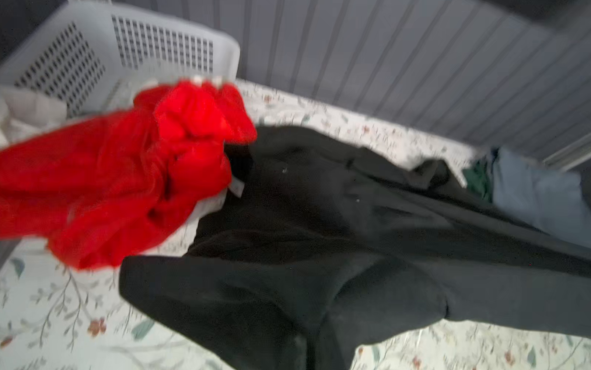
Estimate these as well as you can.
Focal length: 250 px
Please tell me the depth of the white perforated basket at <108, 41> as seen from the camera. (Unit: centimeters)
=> 45 cm
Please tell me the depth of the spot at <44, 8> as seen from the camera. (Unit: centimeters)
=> 39 cm
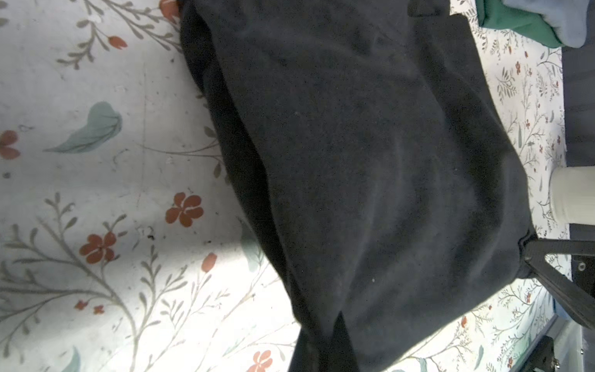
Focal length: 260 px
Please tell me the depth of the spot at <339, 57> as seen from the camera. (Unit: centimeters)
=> 14 cm
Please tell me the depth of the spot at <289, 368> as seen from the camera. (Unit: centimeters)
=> 7 cm
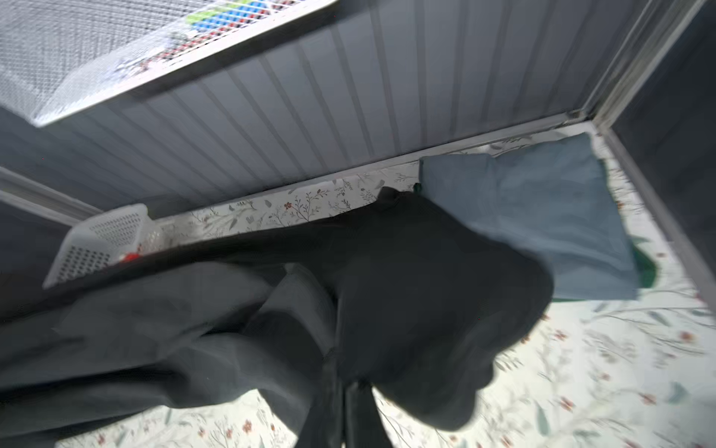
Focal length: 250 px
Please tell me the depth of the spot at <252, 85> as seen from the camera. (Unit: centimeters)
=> 41 cm
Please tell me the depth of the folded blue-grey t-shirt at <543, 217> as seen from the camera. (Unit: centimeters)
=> 37 cm
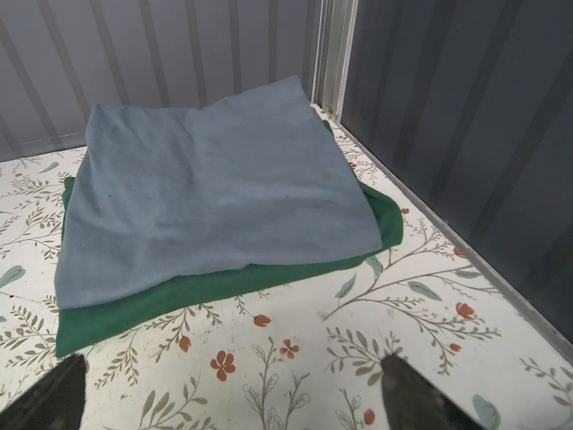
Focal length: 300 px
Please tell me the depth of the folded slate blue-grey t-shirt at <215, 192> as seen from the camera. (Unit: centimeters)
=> 26 cm
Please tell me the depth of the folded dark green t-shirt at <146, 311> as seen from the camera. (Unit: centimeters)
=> 20 cm
